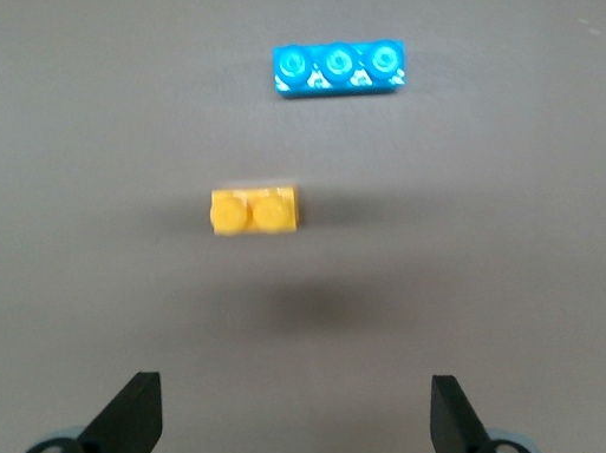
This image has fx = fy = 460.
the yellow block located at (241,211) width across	3 centimeters.
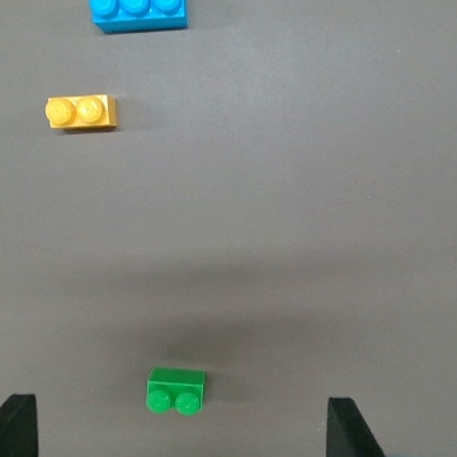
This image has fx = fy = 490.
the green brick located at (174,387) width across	4 centimeters.
